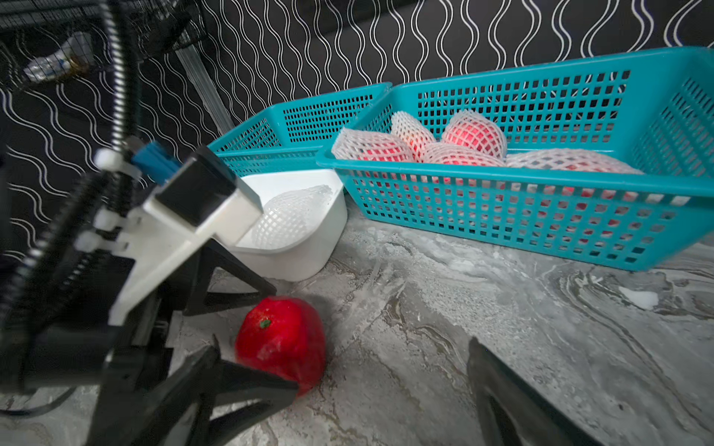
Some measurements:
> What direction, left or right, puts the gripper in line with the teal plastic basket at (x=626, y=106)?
right
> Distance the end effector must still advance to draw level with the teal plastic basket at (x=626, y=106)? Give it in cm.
approx. 26.3 centimeters
